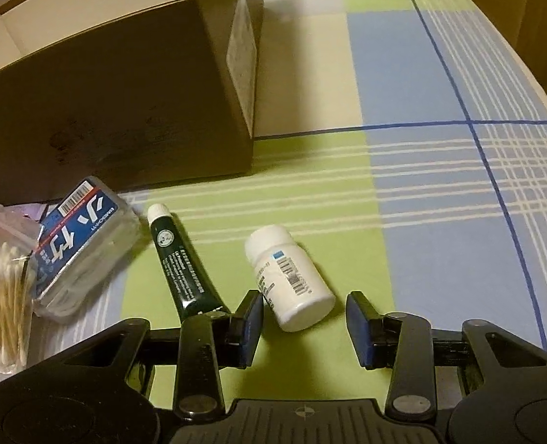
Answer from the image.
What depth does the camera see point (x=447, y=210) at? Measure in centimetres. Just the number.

19

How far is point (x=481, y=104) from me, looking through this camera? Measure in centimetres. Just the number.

22

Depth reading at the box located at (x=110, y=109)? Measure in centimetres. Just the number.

17

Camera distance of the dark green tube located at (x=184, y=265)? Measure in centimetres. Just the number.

19

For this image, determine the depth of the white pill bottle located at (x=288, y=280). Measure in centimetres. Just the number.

14

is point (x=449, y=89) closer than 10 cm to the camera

no

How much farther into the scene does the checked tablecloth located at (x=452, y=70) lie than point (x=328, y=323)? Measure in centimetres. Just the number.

8

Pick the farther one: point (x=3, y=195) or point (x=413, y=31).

point (x=413, y=31)

